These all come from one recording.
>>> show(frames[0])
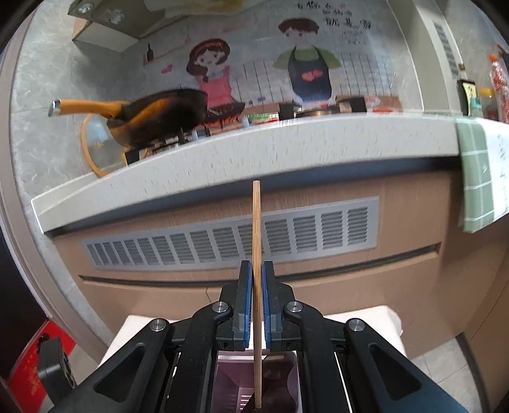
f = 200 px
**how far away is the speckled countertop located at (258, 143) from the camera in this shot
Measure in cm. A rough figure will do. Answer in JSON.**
{"result_cm": 21}

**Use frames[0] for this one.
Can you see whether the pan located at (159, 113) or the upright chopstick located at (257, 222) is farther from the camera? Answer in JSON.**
{"result": "pan"}

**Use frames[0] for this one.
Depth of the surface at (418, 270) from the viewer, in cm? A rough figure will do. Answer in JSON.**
{"result_cm": 26}

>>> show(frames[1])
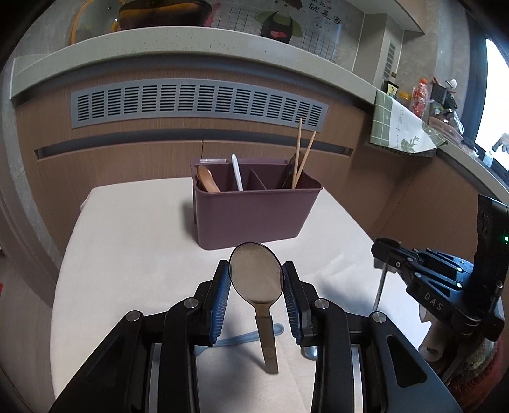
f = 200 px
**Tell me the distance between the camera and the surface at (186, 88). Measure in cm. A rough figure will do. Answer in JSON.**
{"result_cm": 30}

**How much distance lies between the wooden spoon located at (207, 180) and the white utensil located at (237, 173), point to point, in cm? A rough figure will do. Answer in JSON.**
{"result_cm": 6}

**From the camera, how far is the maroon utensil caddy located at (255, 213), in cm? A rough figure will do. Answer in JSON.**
{"result_cm": 26}

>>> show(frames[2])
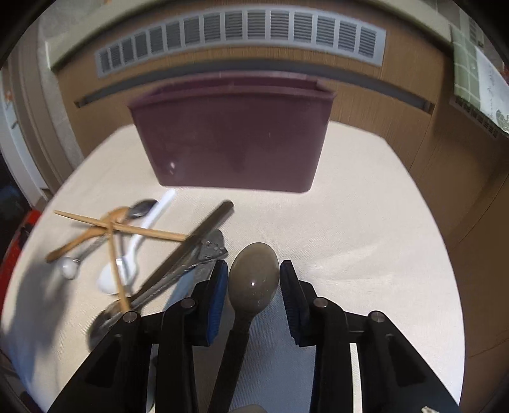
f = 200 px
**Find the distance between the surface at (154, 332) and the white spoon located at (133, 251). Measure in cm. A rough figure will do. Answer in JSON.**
{"result_cm": 11}

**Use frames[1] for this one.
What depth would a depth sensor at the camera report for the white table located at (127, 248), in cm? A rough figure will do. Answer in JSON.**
{"result_cm": 25}

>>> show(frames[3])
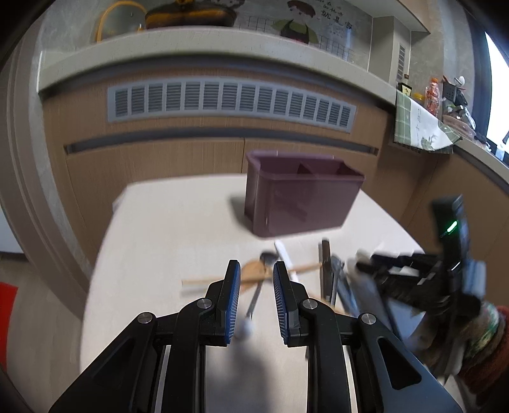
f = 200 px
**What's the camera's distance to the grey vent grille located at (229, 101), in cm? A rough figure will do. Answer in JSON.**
{"result_cm": 35}

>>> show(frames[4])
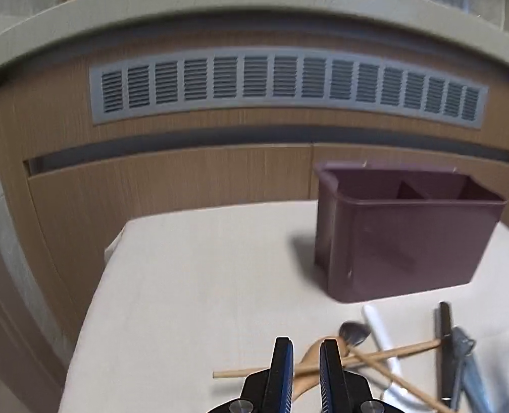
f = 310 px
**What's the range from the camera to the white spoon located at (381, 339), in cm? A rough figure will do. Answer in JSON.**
{"result_cm": 22}

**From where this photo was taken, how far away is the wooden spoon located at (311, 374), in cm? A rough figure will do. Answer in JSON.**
{"result_cm": 19}

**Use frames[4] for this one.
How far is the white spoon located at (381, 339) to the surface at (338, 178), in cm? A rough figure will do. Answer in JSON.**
{"result_cm": 15}

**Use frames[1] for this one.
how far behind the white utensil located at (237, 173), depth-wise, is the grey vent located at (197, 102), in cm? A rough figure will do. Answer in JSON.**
{"result_cm": 4}

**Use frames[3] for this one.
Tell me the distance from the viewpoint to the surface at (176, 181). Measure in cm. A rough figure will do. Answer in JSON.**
{"result_cm": 40}

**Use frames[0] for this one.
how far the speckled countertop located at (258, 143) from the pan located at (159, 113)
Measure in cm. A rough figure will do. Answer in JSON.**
{"result_cm": 34}

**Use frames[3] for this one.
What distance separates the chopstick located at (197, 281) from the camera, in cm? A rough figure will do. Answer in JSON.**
{"result_cm": 22}

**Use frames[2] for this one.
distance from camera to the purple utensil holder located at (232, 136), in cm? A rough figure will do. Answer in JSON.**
{"result_cm": 16}

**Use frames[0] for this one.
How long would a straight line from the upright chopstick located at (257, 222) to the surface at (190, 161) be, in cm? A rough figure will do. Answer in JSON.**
{"result_cm": 13}

